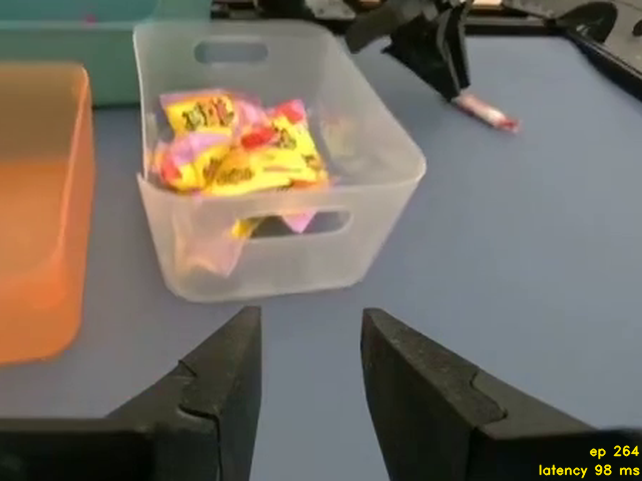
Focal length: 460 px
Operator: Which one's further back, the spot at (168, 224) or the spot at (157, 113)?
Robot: the spot at (157, 113)
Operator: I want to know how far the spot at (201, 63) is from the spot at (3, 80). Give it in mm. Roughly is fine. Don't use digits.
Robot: one hundred thirty-three millimetres
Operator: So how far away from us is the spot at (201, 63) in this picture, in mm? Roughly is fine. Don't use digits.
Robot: three hundred thirty-seven millimetres
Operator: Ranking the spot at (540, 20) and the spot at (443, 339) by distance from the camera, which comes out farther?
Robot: the spot at (540, 20)
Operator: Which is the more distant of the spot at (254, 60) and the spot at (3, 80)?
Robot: the spot at (254, 60)
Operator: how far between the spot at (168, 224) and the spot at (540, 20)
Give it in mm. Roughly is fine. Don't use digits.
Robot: six hundred thirty-three millimetres
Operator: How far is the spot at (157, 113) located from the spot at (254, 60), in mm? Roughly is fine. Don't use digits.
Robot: eighty-six millimetres
